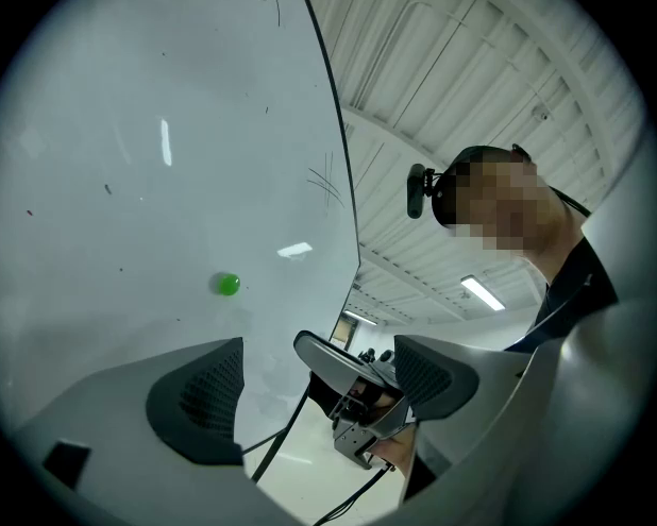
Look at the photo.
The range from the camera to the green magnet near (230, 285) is 0.191 m.
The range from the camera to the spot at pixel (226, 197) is 0.162 m.
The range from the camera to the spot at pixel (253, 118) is 0.150 m.
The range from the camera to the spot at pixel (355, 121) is 1.233 m.
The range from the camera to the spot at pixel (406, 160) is 1.369 m.
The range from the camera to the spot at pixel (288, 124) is 0.200 m.
